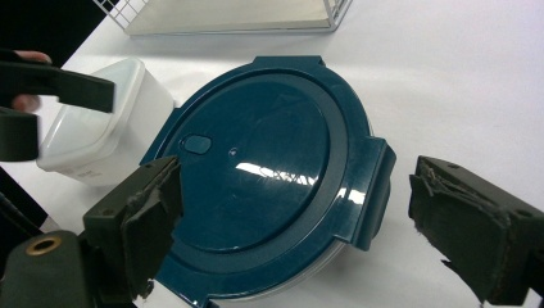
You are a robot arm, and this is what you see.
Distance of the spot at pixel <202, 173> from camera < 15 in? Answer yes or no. yes
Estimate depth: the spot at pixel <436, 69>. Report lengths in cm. approx. 21.1 cm
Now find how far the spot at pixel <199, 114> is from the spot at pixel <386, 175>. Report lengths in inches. approx. 4.9 in
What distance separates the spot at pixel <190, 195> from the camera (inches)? approx. 6.3 in
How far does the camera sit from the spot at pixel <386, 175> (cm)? approx. 12.9 cm
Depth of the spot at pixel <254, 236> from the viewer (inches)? approx. 5.1 in
